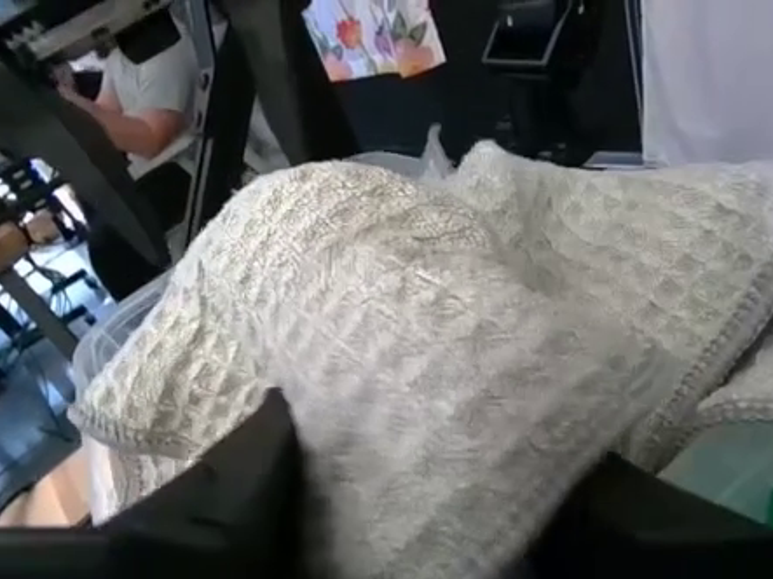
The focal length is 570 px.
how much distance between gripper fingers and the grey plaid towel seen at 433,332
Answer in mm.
34 millimetres
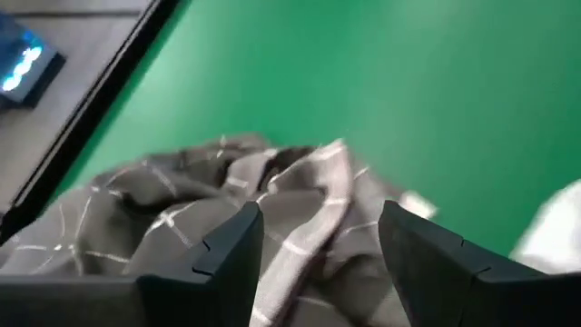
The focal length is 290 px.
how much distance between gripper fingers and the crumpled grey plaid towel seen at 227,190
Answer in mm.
100 millimetres
